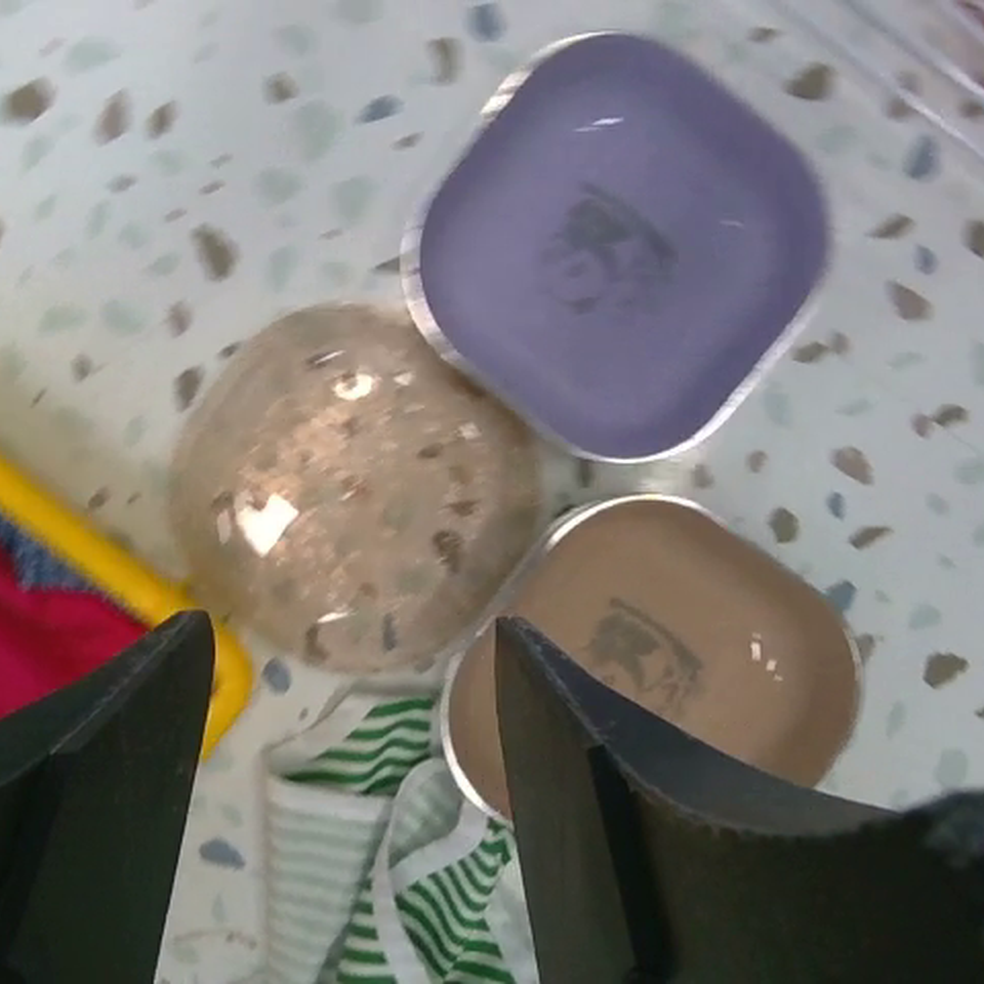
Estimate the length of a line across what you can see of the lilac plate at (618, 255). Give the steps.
Actual size ≈ 14.4 cm
Opposite edges: (478, 137), (766, 364)
Apparent size = √((766 - 478)² + (364 - 137)²) = 367 px
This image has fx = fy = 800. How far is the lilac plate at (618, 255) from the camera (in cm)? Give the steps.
Depth = focal length · actual size / apparent size = 800 · 14.4 / 367 = 31.4 cm
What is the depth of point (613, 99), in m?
0.32
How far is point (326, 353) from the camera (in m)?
0.34
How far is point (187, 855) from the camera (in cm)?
36.7
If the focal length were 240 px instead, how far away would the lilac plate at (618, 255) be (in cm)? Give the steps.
Depth = focal length · actual size / apparent size = 240 · 14.4 / 367 = 9.4 cm
